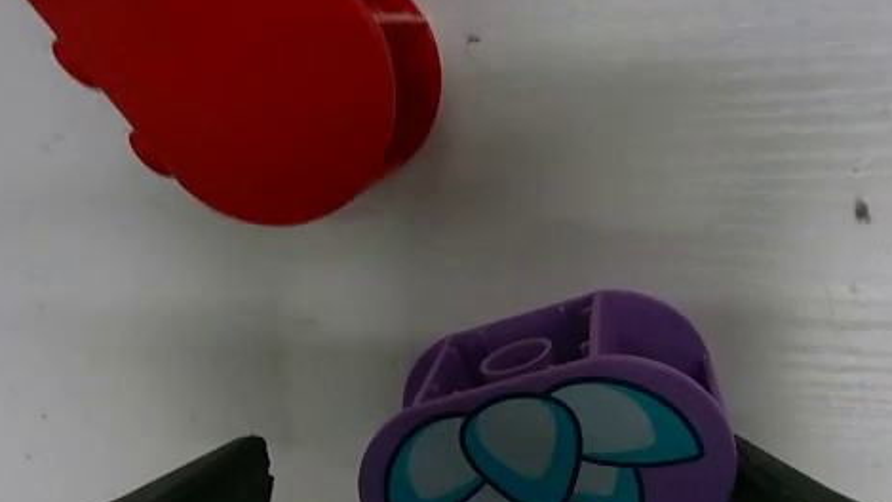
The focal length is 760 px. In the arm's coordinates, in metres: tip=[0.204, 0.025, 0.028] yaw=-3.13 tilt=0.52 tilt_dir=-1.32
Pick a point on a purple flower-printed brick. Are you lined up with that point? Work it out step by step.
Purple flower-printed brick: pixel (542, 480)
Going straight down, the gripper lands at: (483, 448)
Error right in the image ≈ 0.014 m
Error up in the image ≈ 0.008 m (as if seen from straight overhead; perspective puts the point's pixel below the landing spot)
Image right, in the arm's axes = (cos(yaw), sin(yaw)) = (cos(-3.13), sin(-3.13)) = (-1.000, -0.012)
Image up, in the arm's axes = (-sin(yaw), cos(yaw)) = (0.012, -1.000)
Move = error right · image right + error up · image up = 0.014 · (-1.000, -0.012) + 0.008 · (0.012, -1.000) = (-0.014, -0.008) m
Target = tip + move = (0.204, 0.025) + (-0.014, -0.008) = (0.190, 0.017) m
Distance to move = √((-0.014)² + (-0.008)²) = 0.016 m
Lined up (within 0.02 m)? 0.016 < 0.02, so yes
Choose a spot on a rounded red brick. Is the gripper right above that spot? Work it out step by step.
Rounded red brick: pixel (223, 52)
Going straight down, the gripper lands at: (483, 448)
Error right in the image ≈ -0.029 m
Error up in the image ≈ 0.073 m
Image right, in the arm's axes = (cos(yaw), sin(yaw)) = (cos(-3.13), sin(-3.13)) = (-1.000, -0.012)
Image up, in the arm's axes = (-sin(yaw), cos(yaw)) = (0.012, -1.000)
Move = error right · image right + error up · image up = -0.029 · (-1.000, -0.012) + 0.073 · (0.012, -1.000) = (0.030, -0.073) m
Target = tip + move = (0.204, 0.025) + (0.030, -0.073) = (0.234, -0.048) m
Distance to move = √(0.030² + (-0.073)²) = 0.079 m
Lined up (within 0.02 m)? 0.079 ≥ 0.02, so no
